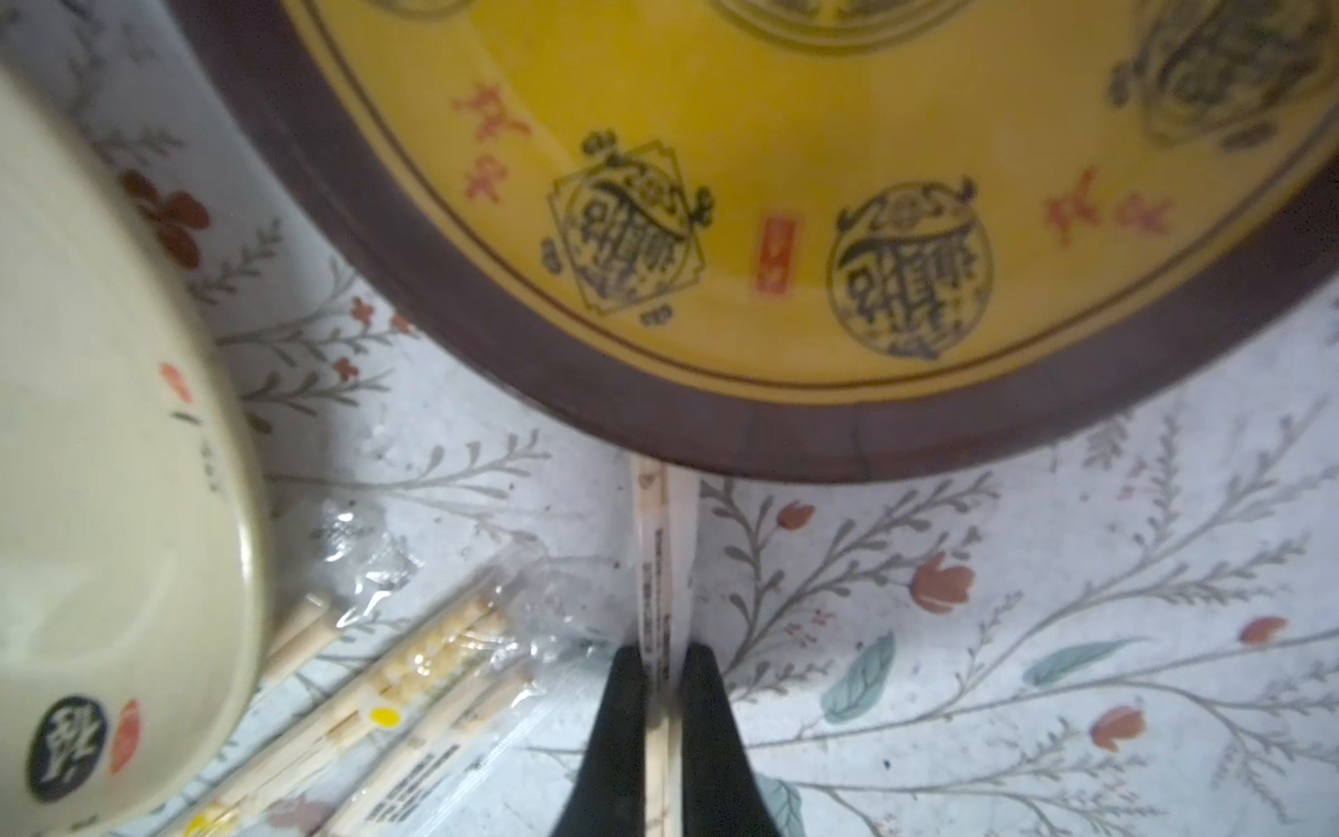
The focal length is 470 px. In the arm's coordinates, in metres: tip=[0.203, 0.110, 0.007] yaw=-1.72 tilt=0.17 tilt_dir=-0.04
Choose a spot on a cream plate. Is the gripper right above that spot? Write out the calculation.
Cream plate: at (132, 510)
Spot straight below the gripper: (667, 669)
Error right in the image ≈ -0.093 m
Error up in the image ≈ 0.036 m
Image right, in the arm's axes = (cos(yaw), sin(yaw)) = (cos(-1.72), sin(-1.72)) = (-0.149, -0.989)
Image up, in the arm's axes = (-sin(yaw), cos(yaw)) = (0.989, -0.149)
Move = error right × image right + error up × image up = -0.093 × (-0.149, -0.989) + 0.036 × (0.989, -0.149) = (0.049, 0.087) m
New position = tip + move = (0.203, 0.110) + (0.049, 0.087) = (0.252, 0.197) m
Length of the move = √(0.049² + 0.087²) = 0.100 m
Lined up (within 0.02 m)? 0.100 ≥ 0.02, so no
